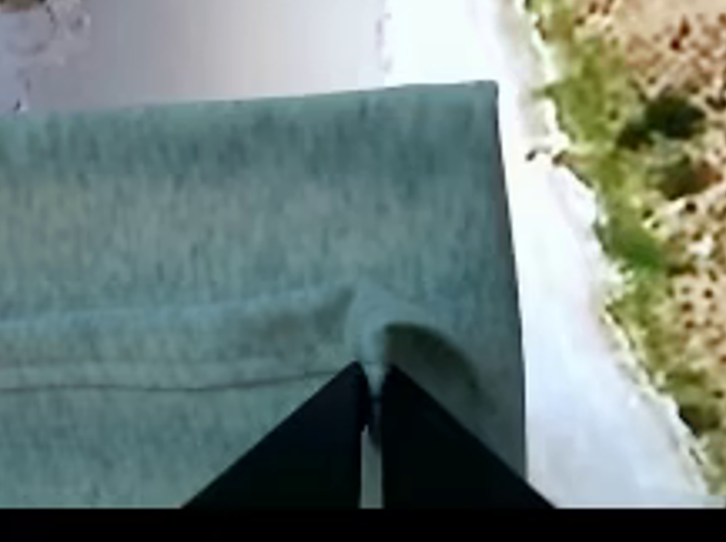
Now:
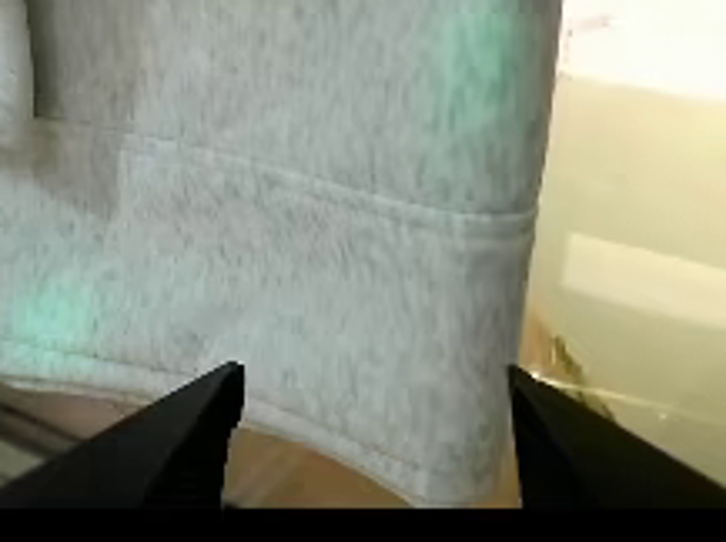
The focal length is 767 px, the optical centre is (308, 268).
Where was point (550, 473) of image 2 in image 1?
on the gripper
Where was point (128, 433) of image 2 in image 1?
on the gripper
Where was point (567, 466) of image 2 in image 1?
on the gripper
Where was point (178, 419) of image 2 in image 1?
on the gripper
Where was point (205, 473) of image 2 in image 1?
on the gripper
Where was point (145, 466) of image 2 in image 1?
on the gripper
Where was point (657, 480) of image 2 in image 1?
on the gripper
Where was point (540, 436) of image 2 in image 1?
on the gripper
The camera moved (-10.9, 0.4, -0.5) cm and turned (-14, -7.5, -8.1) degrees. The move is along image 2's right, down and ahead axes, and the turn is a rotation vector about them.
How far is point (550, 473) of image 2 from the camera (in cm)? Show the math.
Match in image 1: it moves with the camera, so can't triangulate
Estimated depth ≈ 13.6 cm
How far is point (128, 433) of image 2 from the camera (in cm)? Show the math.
Match in image 1: it moves with the camera, so can't triangulate
Estimated depth ≈ 12.7 cm
